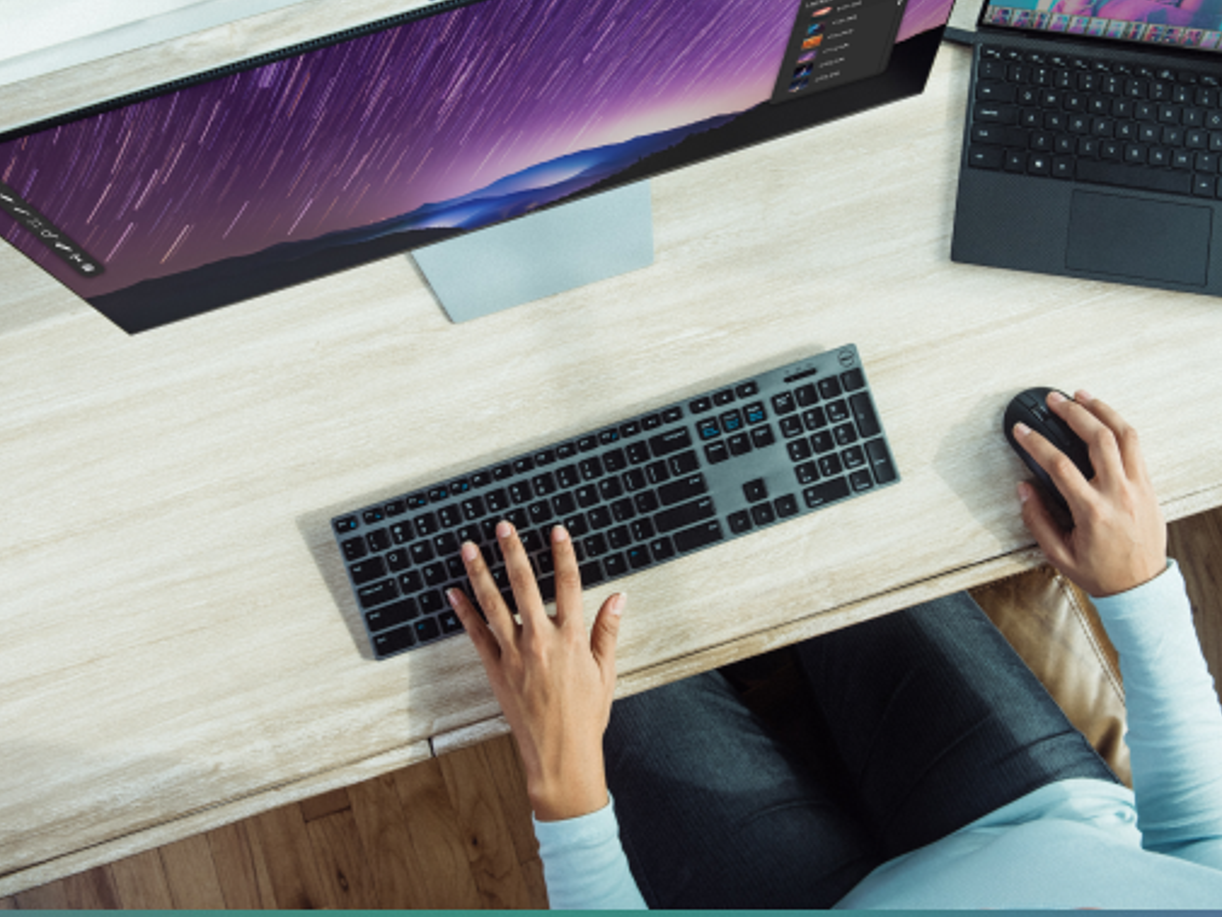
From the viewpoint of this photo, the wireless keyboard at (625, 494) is 4 ft away.
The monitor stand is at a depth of 4 ft.
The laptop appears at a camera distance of 4 ft.
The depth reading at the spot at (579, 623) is 4 ft.
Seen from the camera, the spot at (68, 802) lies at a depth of 4 ft.
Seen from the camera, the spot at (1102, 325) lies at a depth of 4 ft.
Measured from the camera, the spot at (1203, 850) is 4 ft away.
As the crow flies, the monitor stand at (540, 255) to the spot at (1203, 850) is 2 ft.
